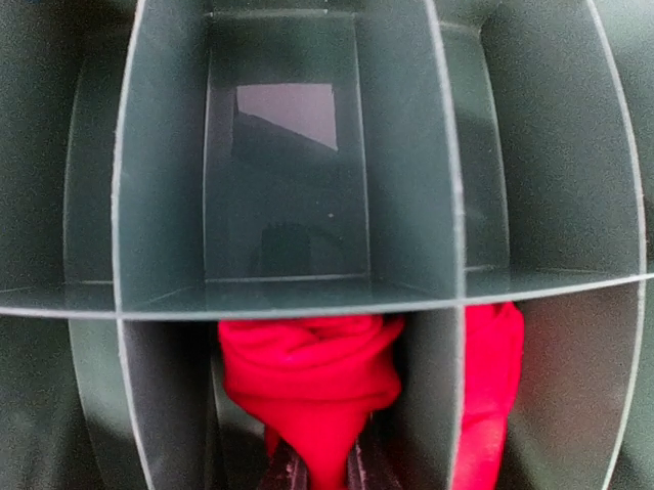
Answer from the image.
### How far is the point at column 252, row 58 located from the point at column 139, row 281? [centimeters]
Looks like 9.7 cm.

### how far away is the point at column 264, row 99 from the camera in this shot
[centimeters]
11.9 cm from the camera.

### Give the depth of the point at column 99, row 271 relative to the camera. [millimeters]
About 110 mm.

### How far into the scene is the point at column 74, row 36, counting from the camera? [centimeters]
Depth: 9.9 cm.

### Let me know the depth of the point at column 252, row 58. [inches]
Depth: 4.7 in.

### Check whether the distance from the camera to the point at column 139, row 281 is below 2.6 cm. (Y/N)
N.

